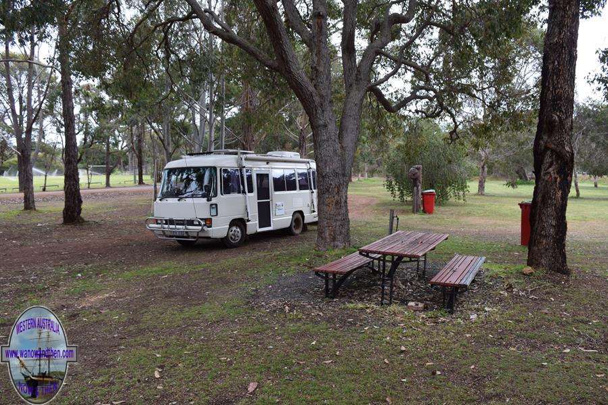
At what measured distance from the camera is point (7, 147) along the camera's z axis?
135ft

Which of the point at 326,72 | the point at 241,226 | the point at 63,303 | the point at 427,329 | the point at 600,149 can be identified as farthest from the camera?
the point at 600,149

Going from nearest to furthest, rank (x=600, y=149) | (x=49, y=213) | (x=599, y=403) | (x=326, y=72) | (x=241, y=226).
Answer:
(x=599, y=403)
(x=326, y=72)
(x=241, y=226)
(x=49, y=213)
(x=600, y=149)

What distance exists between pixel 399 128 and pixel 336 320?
1096cm

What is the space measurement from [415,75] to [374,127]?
2.83 meters

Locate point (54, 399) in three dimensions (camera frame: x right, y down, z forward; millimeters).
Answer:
(-2133, 1690, 3596)

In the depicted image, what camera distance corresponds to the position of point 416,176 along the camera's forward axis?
19345 millimetres

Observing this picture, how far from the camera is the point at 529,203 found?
33.0ft

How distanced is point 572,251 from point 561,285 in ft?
14.5

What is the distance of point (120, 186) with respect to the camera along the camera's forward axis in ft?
159

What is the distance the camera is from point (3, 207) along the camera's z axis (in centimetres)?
2250

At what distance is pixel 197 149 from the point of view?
77.0 ft

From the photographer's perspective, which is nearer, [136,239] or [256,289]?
[256,289]

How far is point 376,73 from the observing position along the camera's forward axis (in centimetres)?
1407

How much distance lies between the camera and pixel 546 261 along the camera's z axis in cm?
659

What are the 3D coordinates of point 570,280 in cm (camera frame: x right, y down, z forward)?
(409, 120, 646)

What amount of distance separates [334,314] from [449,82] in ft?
26.9

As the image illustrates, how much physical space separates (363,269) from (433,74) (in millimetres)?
6546

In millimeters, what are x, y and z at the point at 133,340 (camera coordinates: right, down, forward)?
(-2011, 1625, 4948)

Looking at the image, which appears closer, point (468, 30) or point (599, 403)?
point (599, 403)

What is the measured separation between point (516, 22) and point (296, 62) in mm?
5350

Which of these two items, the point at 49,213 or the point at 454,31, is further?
the point at 49,213

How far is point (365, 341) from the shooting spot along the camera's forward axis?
463 cm
